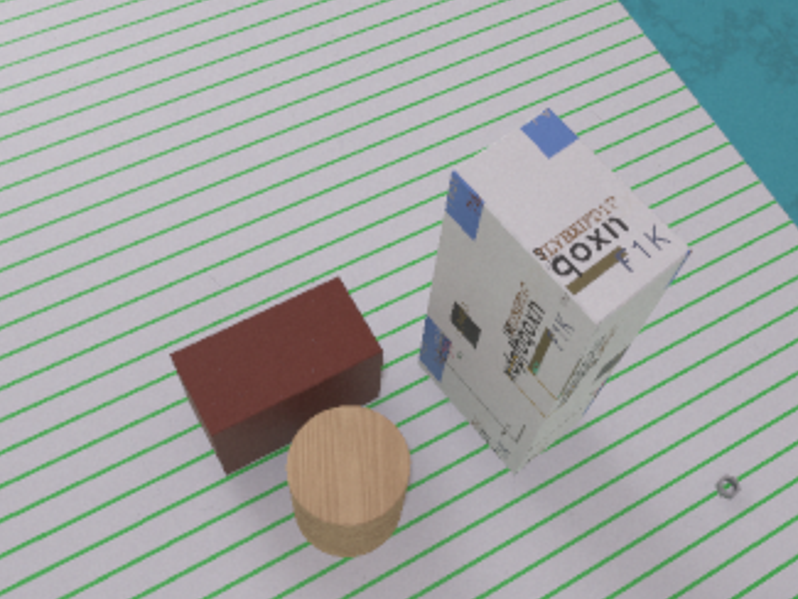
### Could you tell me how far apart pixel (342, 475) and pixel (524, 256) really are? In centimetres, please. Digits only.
12.7

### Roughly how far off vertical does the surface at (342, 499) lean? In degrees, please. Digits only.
90

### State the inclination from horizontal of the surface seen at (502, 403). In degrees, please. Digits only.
90

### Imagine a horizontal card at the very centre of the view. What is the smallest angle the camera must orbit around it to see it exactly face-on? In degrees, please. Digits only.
26

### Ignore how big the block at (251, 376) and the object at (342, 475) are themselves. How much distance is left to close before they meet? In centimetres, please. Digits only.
1.3

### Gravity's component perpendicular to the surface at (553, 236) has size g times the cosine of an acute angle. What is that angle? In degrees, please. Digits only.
0

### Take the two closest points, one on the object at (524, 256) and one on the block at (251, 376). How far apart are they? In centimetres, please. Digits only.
2.4

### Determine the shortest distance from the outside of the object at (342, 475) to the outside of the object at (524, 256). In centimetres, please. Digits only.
4.3

